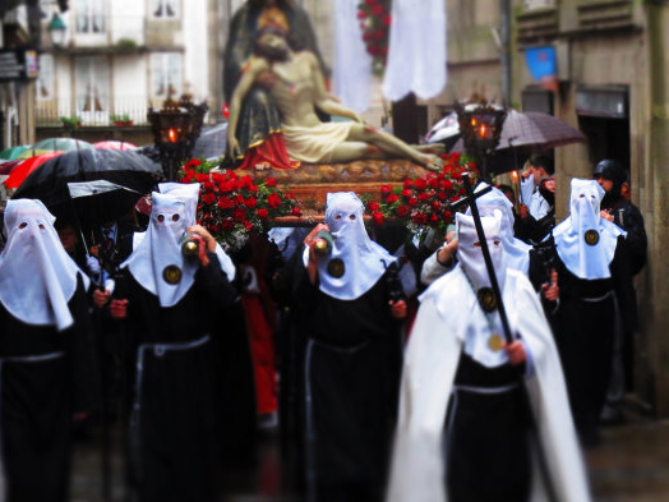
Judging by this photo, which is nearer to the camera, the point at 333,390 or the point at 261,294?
the point at 333,390

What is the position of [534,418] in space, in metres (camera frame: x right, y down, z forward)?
(0.91, 0.76, 8.03)

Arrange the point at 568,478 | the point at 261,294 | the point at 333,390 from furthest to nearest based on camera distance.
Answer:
the point at 261,294, the point at 333,390, the point at 568,478

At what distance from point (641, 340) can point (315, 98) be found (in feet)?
10.8

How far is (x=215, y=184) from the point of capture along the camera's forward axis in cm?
1266

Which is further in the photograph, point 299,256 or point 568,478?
point 299,256

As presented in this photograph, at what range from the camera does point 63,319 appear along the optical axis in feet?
29.9

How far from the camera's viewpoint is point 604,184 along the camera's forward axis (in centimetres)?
1376

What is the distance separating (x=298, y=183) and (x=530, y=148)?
11.2ft

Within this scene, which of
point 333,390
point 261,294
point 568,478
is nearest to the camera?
point 568,478

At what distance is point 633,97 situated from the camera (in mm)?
14646

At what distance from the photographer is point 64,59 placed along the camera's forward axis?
21.2m

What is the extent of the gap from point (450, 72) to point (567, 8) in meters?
1.89

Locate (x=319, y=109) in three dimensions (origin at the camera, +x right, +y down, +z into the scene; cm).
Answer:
(-12, -117, 1457)

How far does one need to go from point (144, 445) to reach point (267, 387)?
308 cm

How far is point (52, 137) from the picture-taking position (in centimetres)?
2001

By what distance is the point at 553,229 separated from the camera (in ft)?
43.2

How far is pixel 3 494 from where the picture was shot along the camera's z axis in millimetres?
8808

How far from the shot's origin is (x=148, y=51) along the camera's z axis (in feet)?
58.5

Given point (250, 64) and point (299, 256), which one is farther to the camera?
point (250, 64)

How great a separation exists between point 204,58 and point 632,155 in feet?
12.7

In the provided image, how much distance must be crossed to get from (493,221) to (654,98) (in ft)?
18.0

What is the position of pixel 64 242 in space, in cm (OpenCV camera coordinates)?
(-171, -6, 1115)
